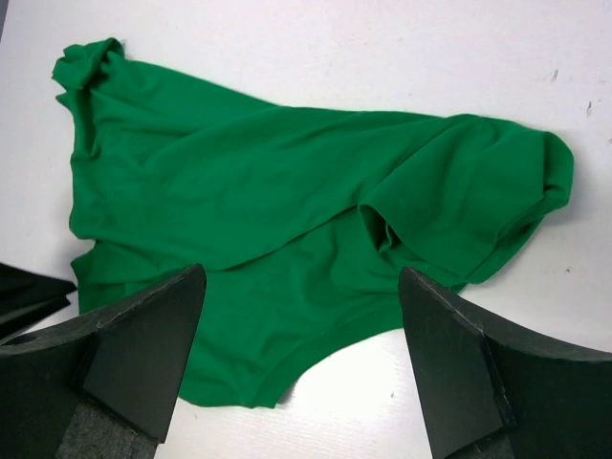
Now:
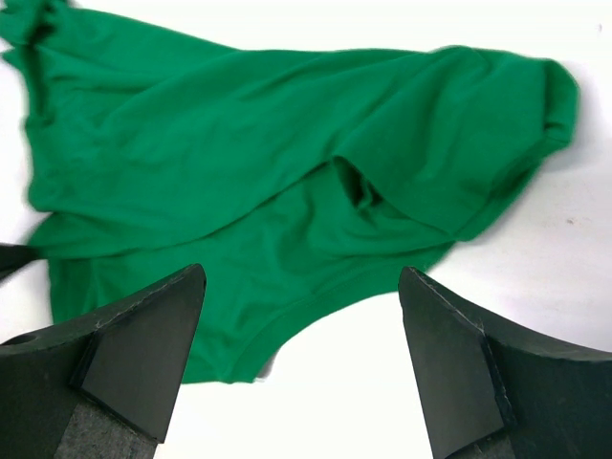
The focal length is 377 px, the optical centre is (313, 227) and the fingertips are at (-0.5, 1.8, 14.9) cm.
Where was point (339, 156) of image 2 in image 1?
[365, 204]
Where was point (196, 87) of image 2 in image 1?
[236, 135]
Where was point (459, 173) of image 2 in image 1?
[470, 223]
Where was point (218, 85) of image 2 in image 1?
[256, 135]
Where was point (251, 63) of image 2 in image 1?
[287, 117]
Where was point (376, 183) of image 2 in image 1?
[396, 228]
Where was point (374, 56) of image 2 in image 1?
[396, 119]
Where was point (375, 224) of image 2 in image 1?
[394, 264]
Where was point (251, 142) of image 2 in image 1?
[284, 186]
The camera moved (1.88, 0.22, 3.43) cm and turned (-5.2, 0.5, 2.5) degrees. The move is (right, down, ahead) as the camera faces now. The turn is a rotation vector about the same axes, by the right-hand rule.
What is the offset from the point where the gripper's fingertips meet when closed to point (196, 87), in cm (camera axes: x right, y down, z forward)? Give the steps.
In image 1: (236, 135)
Lens distortion: small
Corrected for the turn = (236, 135) rotated by (5.2, -0.5, -2.5) degrees = (226, 101)
Parallax in x = 226 - 196 = 30 px
Pixels from centre = 226 - 313 = -87 px
Depth = (focal length * move right - pixels from centre * move ahead) / parallax = (377 * 1.88 - (-87) * 3.43) / 30 = (708.76 - (-298.41)) / 30 = 1007.17 / 30 = 33.6 cm
Right of the camera ~ -10.6 cm
Down from the camera ~ -12.6 cm
From the fingertips = (right, down, depth) - fingertips = (-10.6, -12.6, 33.6) - (-0.5, 1.8, 14.9) = (-10.1, -14.4, 18.7) cm
Would the fingertips close on that exact spot? no
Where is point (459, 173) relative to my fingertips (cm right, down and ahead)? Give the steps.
In image 1: (470, 223)
Lens distortion: small
Corrected for the turn = (470, 223) rotated by (5.2, -0.5, -2.5) degrees = (466, 182)
Parallax in y = 182 - 173 = 9 px, too small to triangulate
Depth ~ 24.5 cm
Right of the camera = (x - centre x) * depth / focal length = (459 - 313) * 24.5 / 377 = 9.5 cm
Down from the camera = (y - centre y) * depth / focal length = (173 - 227) * 24.5 / 377 = -3.5 cm
From the fingertips = (right, down, depth) - fingertips = (9.5, -3.5, 24.5) - (-0.5, 1.8, 14.9) = (10.0, -5.3, 9.6) cm
Would the fingertips close on that exact spot? no
